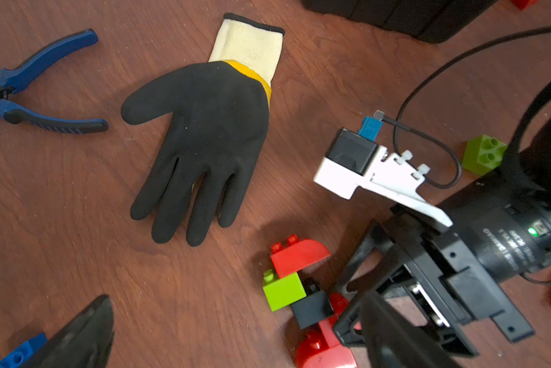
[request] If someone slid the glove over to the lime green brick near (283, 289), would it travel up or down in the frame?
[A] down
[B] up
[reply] [A] down
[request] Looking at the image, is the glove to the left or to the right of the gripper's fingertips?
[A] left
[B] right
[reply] [A] left
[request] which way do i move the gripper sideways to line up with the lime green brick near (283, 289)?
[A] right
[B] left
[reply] [A] right
